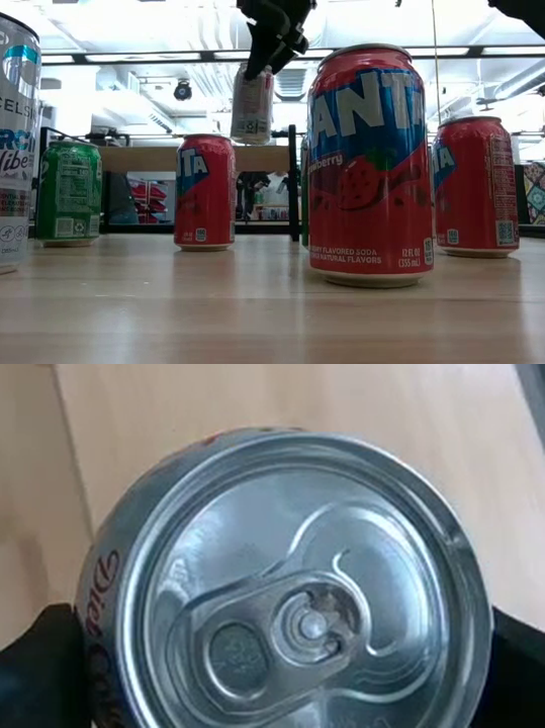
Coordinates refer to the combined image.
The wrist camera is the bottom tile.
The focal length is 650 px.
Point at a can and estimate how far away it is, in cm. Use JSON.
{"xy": [287, 651], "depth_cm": 9.1}
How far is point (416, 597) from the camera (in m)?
0.095
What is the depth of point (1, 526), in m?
0.346
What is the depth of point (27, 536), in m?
0.349
